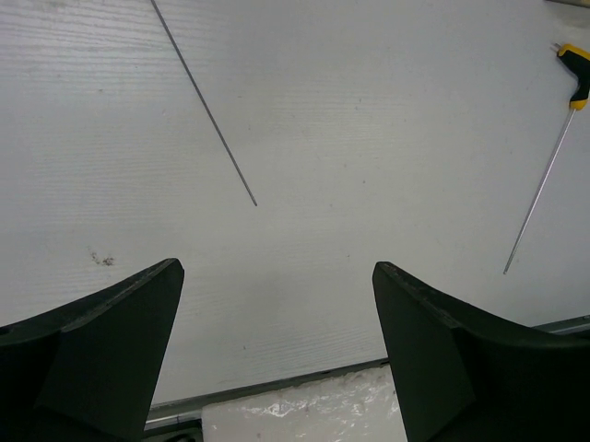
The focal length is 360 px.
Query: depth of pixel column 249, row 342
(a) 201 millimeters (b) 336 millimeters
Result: b
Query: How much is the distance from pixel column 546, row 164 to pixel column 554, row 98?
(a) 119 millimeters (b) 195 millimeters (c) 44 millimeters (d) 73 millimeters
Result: d
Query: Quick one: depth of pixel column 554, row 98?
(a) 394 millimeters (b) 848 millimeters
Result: a
